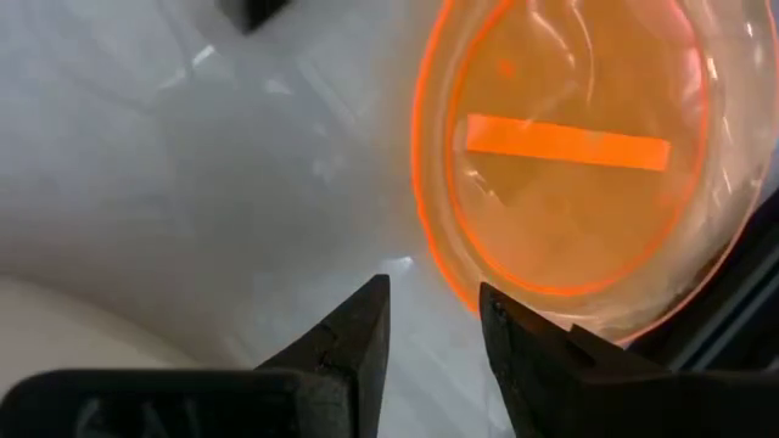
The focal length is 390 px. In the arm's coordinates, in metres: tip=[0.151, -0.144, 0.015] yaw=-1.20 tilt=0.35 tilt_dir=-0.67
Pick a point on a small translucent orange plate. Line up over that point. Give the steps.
Small translucent orange plate: pixel (572, 158)
Where the gripper would land: (398, 261)
Gap right in the image ≈ 0.071 m
Gap up in the image ≈ 0.034 m
Image right, in the arm's axes = (cos(yaw), sin(yaw)) = (cos(-1.20), sin(-1.20)) = (0.362, -0.932)
Image up, in the arm's axes = (-sin(yaw), cos(yaw)) = (0.932, 0.362)
Move = gap right × image right + gap up × image up = 0.071 × (0.362, -0.932) + 0.034 × (0.932, 0.362) = (0.057, -0.054) m
Goal = tip + move = (0.151, -0.144) + (0.057, -0.054) = (0.208, -0.198) m
Length of the move = √(0.057² + (-0.054)²) = 0.079 m
Already lined up (within 0.02 m)? 0.079 ≥ 0.02, so no
